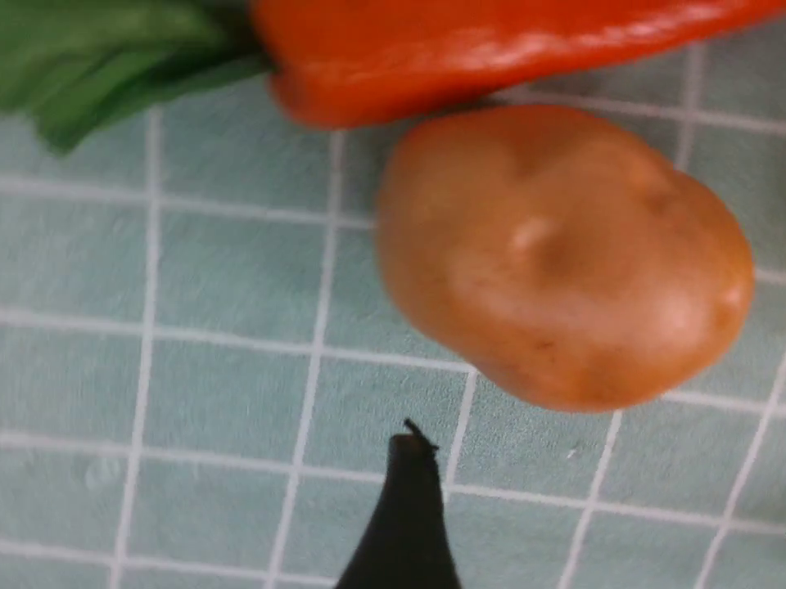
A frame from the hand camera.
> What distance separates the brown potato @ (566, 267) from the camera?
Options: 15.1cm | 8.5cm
15.1cm
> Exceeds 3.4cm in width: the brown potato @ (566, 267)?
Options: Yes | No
Yes
